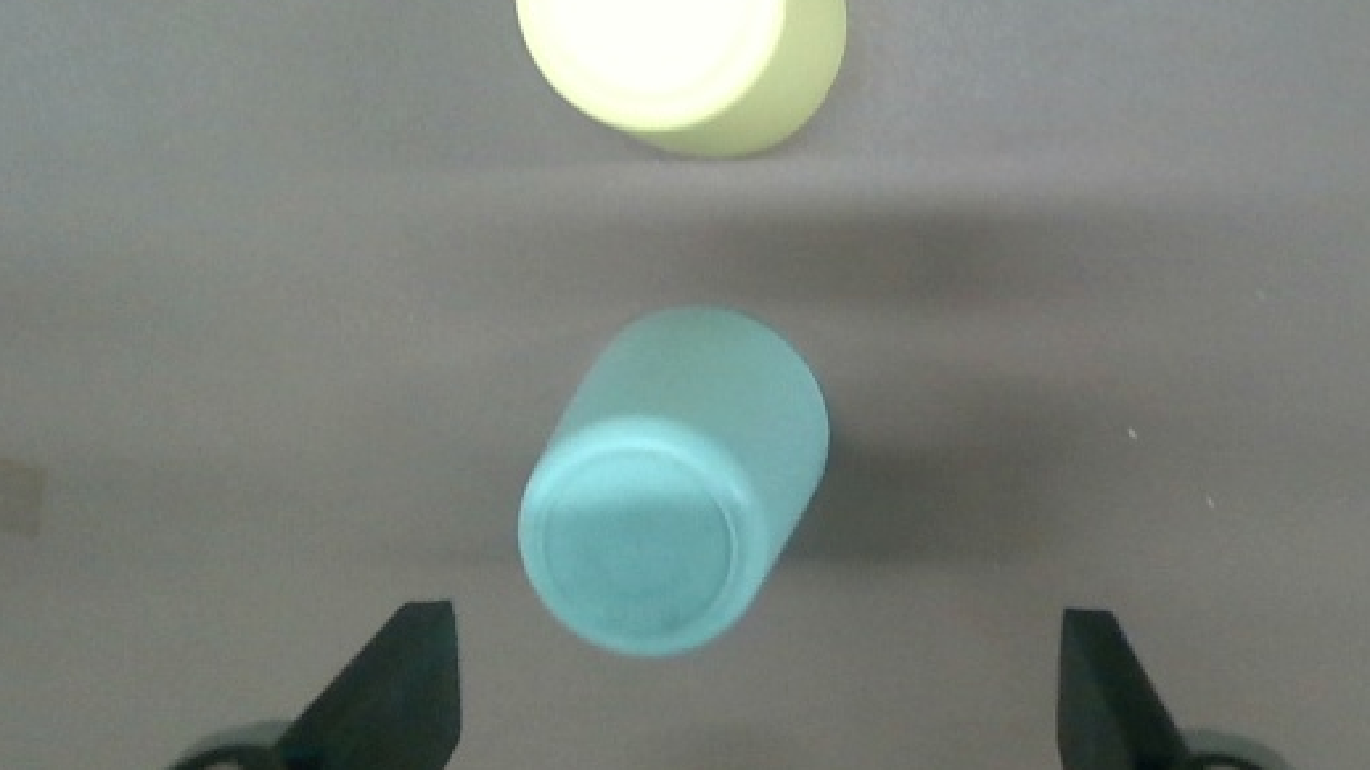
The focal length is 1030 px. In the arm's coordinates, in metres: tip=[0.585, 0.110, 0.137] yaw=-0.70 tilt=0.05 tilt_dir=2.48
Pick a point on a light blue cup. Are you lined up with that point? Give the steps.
Light blue cup: at (681, 469)
Going straight down, the gripper lands at: (812, 435)
Offset right in the picture ≈ -0.024 m
Offset up in the picture ≈ 0.008 m, after correcting for the viewing angle (in raw pixels, the point is below the landing spot)
Picture right, in the arm's axes = (cos(yaw), sin(yaw)) = (cos(-0.70), sin(-0.70)) = (0.765, -0.644)
Picture up, in the arm's axes = (-sin(yaw), cos(yaw)) = (0.644, 0.765)
Move = offset right × picture right + offset up × picture up = -0.024 × (0.765, -0.644) + 0.008 × (0.644, 0.765) = (-0.013, 0.022) m
Target = tip + move = (0.585, 0.110) + (-0.013, 0.022) = (0.572, 0.132) m
Distance to move = √((-0.013)² + 0.022²) = 0.026 m
Lined up (within 0.02 m)? 0.026 ≥ 0.02, so no
